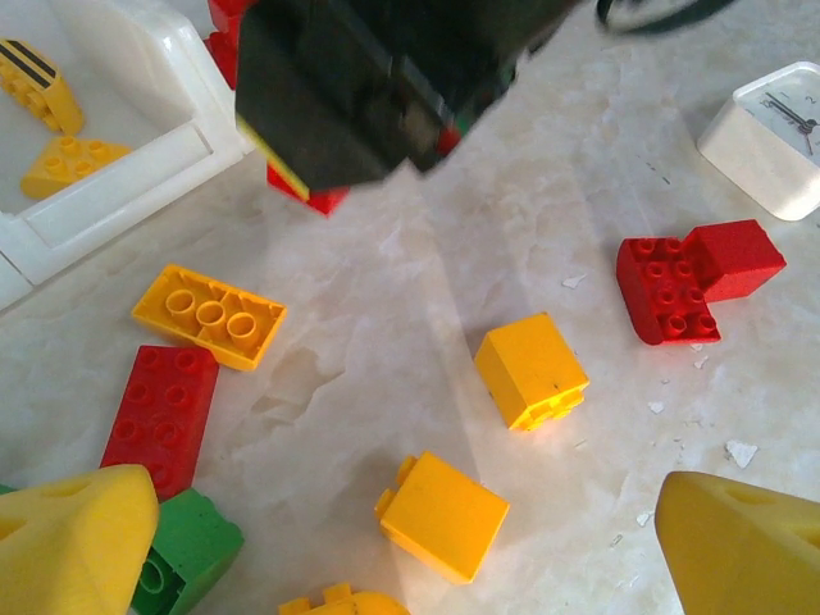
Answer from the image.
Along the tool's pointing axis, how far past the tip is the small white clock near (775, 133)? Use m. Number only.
0.248

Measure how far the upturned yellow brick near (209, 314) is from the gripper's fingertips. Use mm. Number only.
173

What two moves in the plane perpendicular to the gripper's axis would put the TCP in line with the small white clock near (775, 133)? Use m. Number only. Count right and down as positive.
(0.222, -0.037)

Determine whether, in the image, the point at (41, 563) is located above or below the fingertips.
below

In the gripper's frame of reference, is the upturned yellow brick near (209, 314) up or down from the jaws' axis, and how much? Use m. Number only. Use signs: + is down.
0.033

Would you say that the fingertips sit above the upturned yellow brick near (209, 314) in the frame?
no

